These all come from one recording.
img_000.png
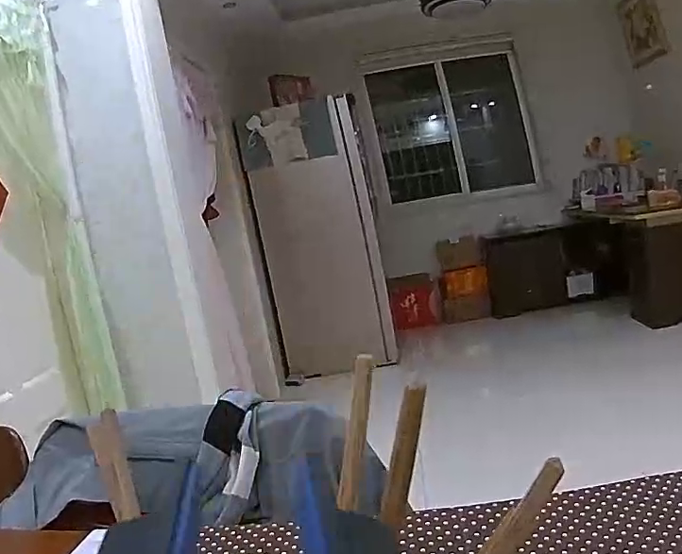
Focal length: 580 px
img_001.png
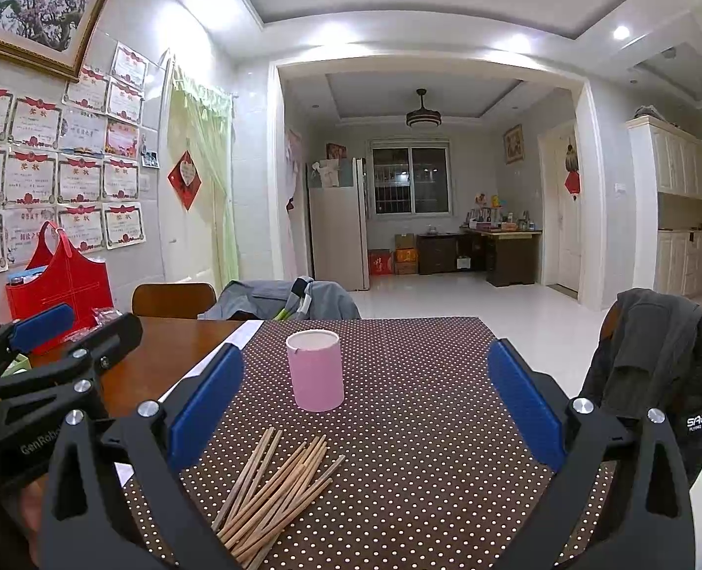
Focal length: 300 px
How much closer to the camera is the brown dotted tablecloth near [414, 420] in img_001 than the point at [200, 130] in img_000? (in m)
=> 2.34
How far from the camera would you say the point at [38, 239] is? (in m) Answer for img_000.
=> 1.95
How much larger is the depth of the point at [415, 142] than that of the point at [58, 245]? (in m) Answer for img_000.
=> 2.38
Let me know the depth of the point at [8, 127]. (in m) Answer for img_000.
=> 1.69
